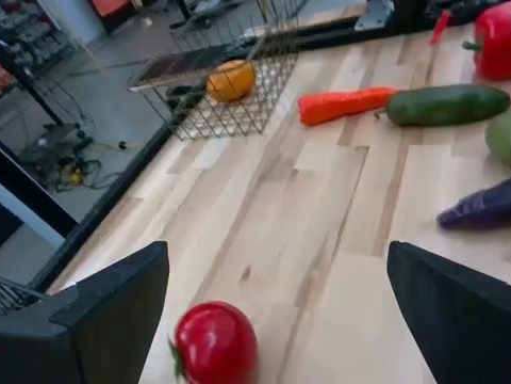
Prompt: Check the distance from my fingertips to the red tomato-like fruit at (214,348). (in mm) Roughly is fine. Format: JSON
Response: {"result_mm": 166}

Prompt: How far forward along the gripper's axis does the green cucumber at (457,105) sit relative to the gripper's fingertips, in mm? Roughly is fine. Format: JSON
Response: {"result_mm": 292}

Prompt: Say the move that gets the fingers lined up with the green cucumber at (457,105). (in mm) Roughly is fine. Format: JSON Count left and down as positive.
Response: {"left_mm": -218, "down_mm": -20}

